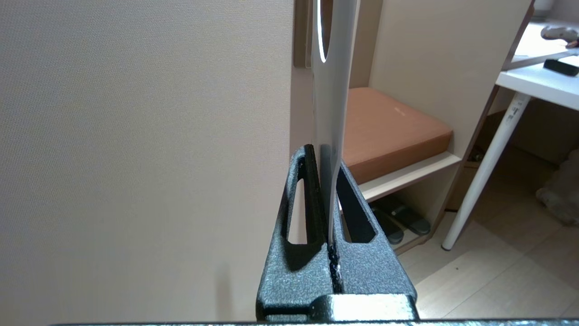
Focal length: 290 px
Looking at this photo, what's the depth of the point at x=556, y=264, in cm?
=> I'd estimate 116.1cm.
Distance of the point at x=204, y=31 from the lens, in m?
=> Maybe 0.289m.
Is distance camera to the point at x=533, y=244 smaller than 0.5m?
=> No.
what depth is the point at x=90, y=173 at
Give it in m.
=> It's about 0.299m away.
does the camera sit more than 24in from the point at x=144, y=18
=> No.
